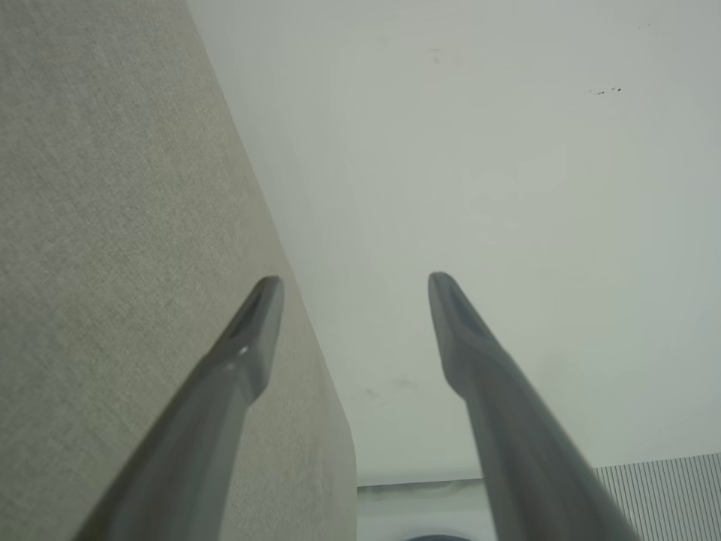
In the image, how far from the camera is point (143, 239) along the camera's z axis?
0.701 feet

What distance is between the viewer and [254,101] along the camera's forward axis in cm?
55.3

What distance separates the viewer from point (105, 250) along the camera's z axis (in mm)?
187

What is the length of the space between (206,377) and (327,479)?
0.484 meters

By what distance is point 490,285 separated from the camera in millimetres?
762

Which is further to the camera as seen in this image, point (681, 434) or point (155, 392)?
point (681, 434)

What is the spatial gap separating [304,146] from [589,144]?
0.476 m

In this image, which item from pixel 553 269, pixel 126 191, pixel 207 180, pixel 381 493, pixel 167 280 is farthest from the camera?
pixel 381 493

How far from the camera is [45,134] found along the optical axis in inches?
6.37

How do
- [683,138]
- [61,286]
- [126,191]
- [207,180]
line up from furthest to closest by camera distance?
[683,138] → [207,180] → [126,191] → [61,286]

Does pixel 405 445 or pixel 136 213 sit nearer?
pixel 136 213

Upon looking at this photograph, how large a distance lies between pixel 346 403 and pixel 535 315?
0.538 m

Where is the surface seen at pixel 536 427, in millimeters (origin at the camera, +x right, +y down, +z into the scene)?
(30, 27, 62)

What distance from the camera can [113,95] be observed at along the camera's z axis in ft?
0.677

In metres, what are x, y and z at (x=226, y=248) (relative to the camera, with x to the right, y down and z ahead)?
(-0.112, -0.019, 0.309)

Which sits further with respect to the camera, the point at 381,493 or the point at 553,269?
the point at 381,493

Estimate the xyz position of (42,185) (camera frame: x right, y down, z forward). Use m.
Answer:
(-0.140, -0.038, 0.158)

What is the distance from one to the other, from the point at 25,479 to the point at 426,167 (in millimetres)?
591

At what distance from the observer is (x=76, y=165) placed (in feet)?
0.577

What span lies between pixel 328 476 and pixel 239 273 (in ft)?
1.078

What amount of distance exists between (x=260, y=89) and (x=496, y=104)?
0.364 m

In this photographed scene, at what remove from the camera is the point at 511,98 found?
1.794ft

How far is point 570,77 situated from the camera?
526 millimetres
